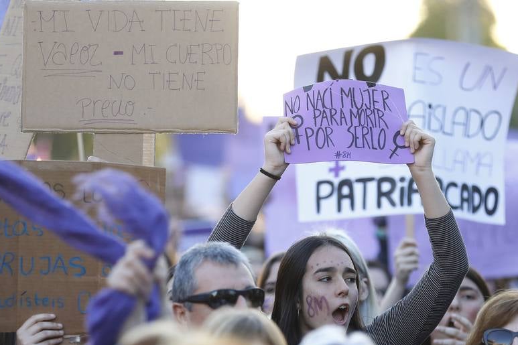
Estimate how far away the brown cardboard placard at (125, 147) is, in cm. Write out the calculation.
Edges: (93, 146), (155, 150)
Actual span ≈ 24.9 cm
Apparent span = √((155 − 93)² + (150 − 146)²) = 62 px
Focal length ≈ 2490 px
Depth = focal length × actual span / apparent span = 2490 × 24.9 / 62 = 1000.0 cm
